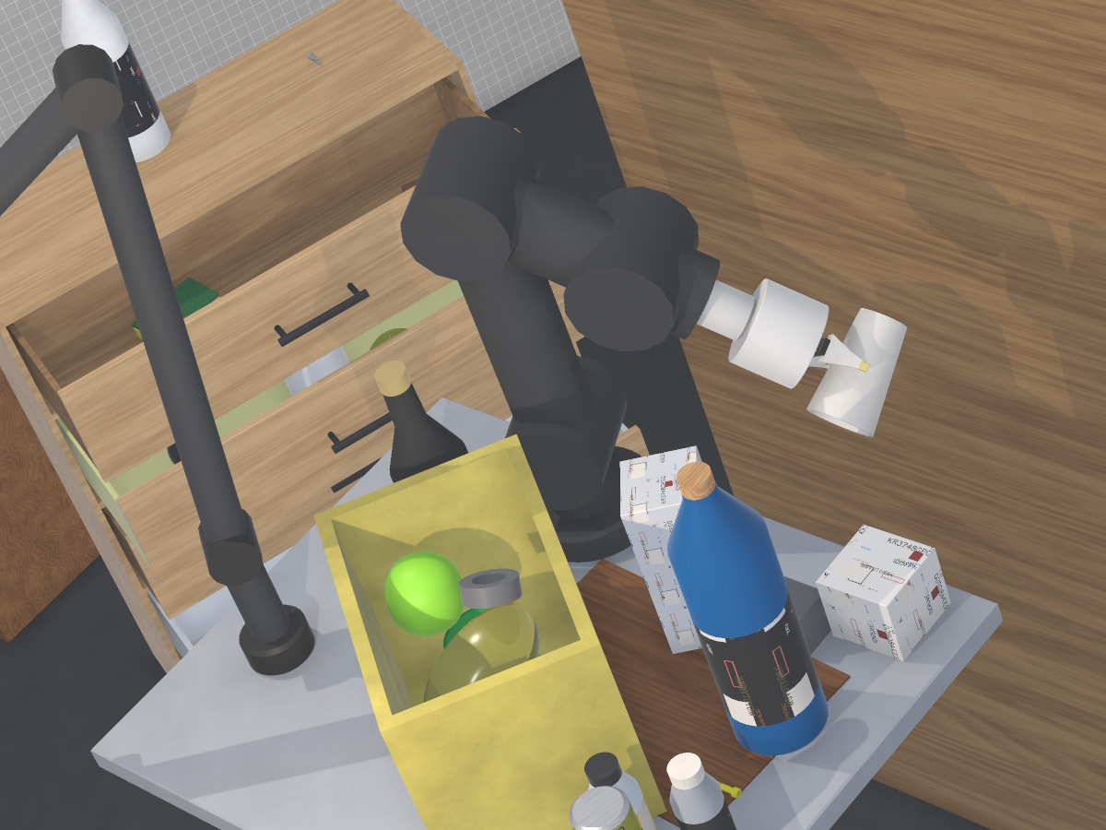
How far is the bottle at 697,796 from me, looking through this camera (feet)? Just the number.

9

Checking: how far is the box at 883,592 from the bottle at 697,796 (feet)? Just the number.

1

Can you tell me which is farther away, the box at 883,592 or pixel 282,237?

pixel 282,237

How far does the cup at 857,387 lie from the point of view of this shot (feet)? Just the number.

10

Give the depth of pixel 452,659 relative to the camera. Report lengths in feet. Just the number.

10

What depth would a depth sensor at the camera report for pixel 550,612 (feet)? Just the number.

10

